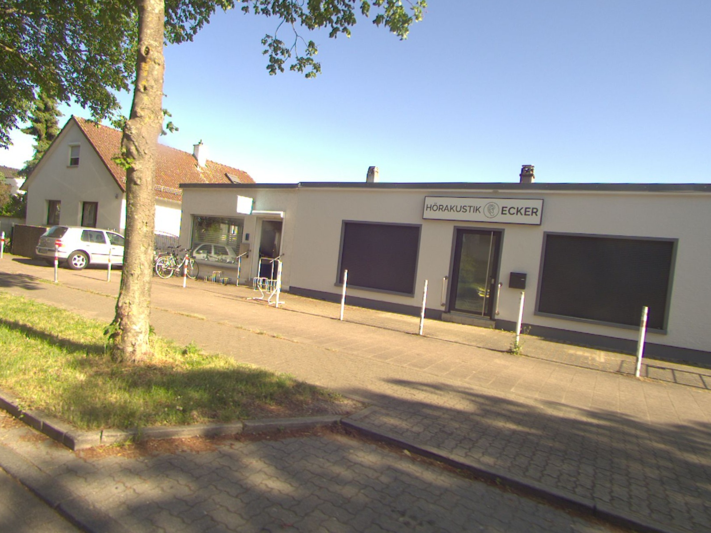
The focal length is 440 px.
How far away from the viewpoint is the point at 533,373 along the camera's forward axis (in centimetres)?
671

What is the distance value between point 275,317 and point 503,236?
588 cm

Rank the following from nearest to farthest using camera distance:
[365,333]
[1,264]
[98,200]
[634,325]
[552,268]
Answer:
[365,333], [634,325], [552,268], [1,264], [98,200]

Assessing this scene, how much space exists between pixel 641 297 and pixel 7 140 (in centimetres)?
2047

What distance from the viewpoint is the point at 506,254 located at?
10.9 metres

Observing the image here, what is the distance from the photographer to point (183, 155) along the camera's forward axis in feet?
85.6

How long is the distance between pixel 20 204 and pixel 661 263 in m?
34.8

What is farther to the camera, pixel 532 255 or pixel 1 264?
pixel 1 264

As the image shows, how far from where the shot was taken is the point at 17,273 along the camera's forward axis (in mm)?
12456

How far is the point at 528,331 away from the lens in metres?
10.6

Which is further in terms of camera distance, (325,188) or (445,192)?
(325,188)

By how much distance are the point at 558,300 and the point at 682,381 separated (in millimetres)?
3406

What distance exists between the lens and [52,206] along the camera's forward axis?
22828 millimetres

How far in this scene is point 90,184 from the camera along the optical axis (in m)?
20.4

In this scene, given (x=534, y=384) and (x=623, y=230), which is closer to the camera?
(x=534, y=384)

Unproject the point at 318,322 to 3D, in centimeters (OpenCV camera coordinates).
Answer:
(-80, 117, 942)

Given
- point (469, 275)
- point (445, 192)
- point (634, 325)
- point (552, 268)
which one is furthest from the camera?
point (469, 275)

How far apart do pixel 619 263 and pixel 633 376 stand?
343 cm

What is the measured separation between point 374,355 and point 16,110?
594 inches

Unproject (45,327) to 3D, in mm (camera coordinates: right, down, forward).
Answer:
(-4355, 828, 6120)

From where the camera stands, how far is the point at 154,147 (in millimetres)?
4486

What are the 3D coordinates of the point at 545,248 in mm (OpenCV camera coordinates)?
(4509, -394, 10461)

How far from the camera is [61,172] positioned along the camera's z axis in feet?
71.5
